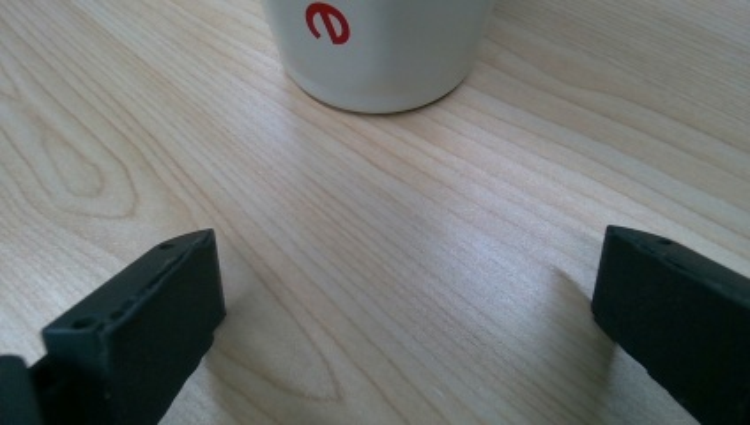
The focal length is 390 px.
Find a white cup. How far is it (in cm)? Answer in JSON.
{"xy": [379, 55], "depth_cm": 9.8}
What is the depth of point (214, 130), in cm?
11.8
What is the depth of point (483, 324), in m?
0.09
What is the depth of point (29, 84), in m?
0.13
